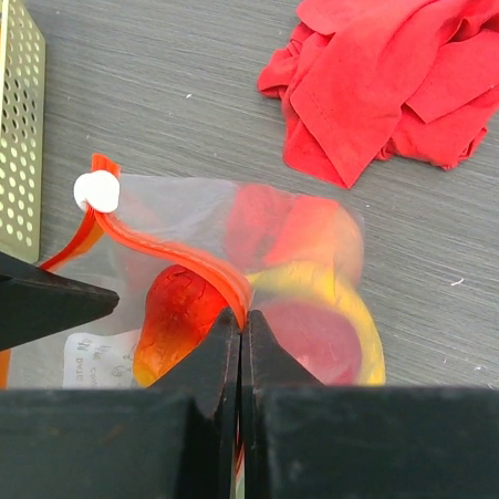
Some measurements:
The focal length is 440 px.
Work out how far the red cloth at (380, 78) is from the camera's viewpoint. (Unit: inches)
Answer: Maybe 13.4 in.
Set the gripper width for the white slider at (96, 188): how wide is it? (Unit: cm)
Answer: The white slider at (96, 188): about 1.6 cm.
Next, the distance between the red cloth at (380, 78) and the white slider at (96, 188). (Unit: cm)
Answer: Roughly 26.8 cm in a straight line.
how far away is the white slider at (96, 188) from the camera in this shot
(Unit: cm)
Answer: It's 16.0 cm away.
